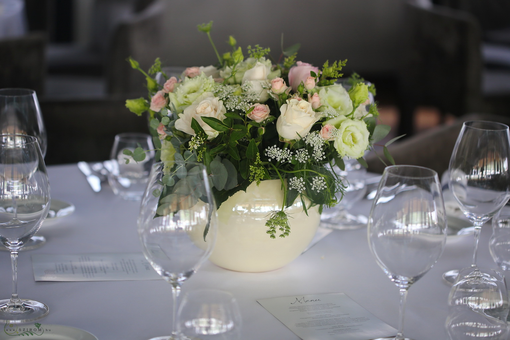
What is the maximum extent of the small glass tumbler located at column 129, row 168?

0.4 ft

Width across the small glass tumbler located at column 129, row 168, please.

0.2 ft

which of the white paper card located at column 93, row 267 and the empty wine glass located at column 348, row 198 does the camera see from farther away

the empty wine glass

